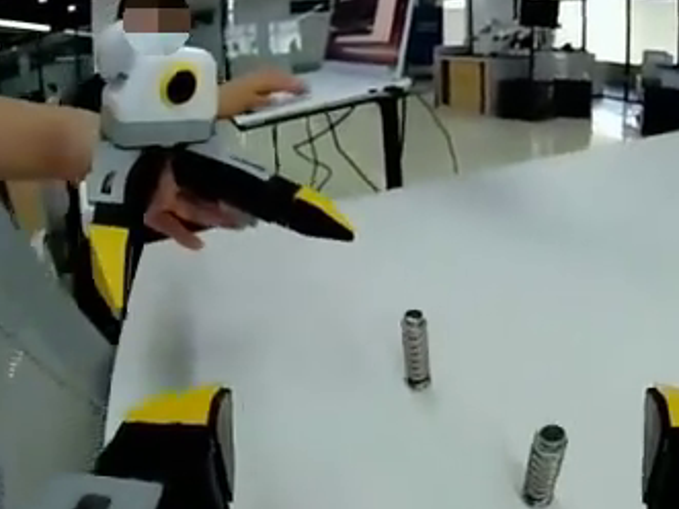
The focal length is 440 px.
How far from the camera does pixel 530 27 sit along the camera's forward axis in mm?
4248

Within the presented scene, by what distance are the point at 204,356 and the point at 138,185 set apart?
154 mm

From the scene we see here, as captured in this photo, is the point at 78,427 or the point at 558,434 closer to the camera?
the point at 558,434

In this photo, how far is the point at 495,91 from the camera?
469.2 centimetres

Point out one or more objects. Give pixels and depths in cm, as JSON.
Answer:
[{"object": "laptop", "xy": [366, 7], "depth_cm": 67.8}]

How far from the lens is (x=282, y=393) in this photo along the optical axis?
0.290 meters

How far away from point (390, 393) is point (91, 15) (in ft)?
21.515

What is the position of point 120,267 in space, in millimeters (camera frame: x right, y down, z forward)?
(-115, 10, 207)

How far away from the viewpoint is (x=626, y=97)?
14.013 ft

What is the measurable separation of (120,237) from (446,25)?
246.71 inches

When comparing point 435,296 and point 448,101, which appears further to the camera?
point 448,101

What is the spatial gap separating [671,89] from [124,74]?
5.098 m

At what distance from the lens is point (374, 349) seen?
31.9 centimetres

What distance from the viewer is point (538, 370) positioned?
265 millimetres

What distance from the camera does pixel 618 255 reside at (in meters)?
0.372

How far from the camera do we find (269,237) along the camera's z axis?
53.7 centimetres

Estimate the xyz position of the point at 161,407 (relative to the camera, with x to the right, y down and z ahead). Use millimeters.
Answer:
(-49, 41, 105)

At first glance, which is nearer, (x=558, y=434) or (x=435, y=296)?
(x=558, y=434)
